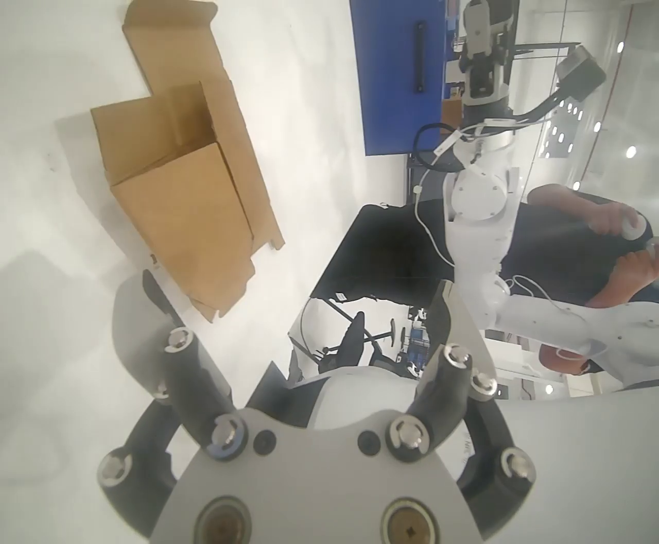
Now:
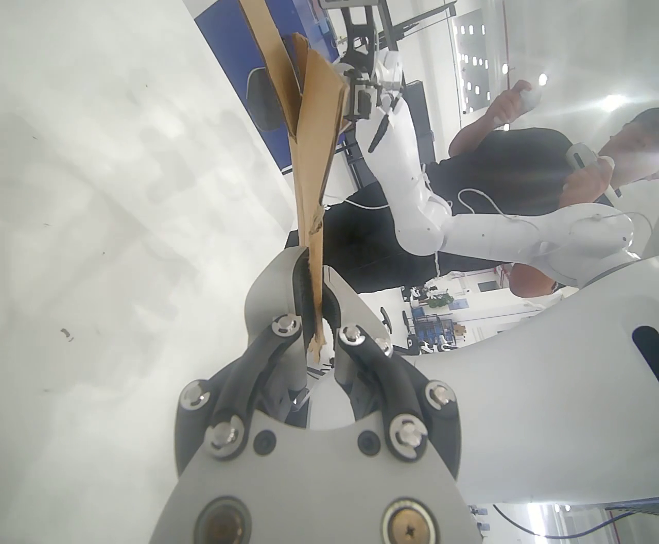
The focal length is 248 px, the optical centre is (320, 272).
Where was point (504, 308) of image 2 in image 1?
[503, 362]
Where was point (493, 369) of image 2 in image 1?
[521, 434]
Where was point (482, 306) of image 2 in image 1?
hidden
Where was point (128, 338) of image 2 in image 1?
hidden
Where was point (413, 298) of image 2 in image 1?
[417, 318]
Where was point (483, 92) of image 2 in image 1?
[566, 143]
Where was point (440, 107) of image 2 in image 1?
[518, 142]
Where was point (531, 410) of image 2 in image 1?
[546, 485]
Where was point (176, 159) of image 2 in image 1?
[288, 115]
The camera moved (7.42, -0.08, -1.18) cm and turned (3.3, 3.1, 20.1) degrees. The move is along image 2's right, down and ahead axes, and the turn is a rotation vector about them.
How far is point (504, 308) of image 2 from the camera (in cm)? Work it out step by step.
Match in image 1: (503, 362)
Lens distortion: too large to triangulate
Estimated depth ≈ 567.1 cm
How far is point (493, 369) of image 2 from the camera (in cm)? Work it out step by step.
Match in image 1: (521, 434)
Lens distortion: too large to triangulate
Estimated depth ≈ 31.8 cm
